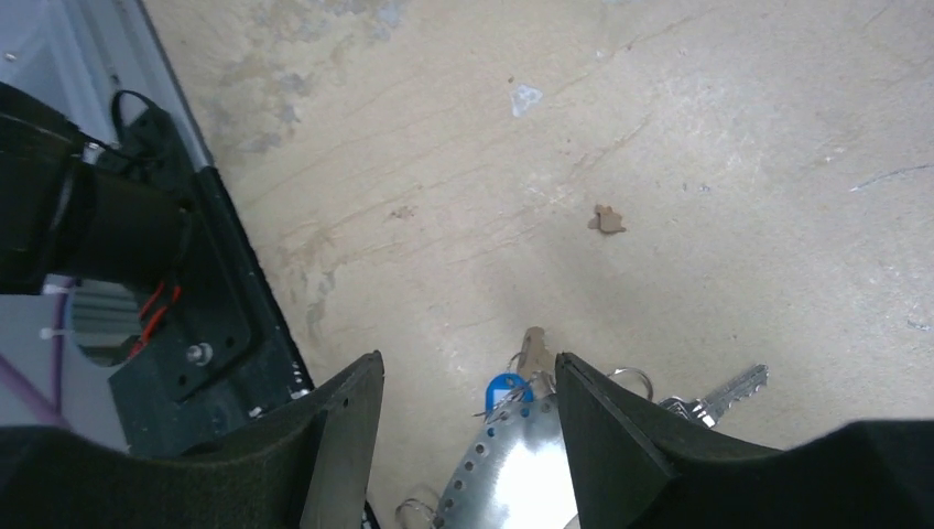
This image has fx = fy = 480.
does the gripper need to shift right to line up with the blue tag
yes
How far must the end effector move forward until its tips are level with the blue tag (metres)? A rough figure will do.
0.04
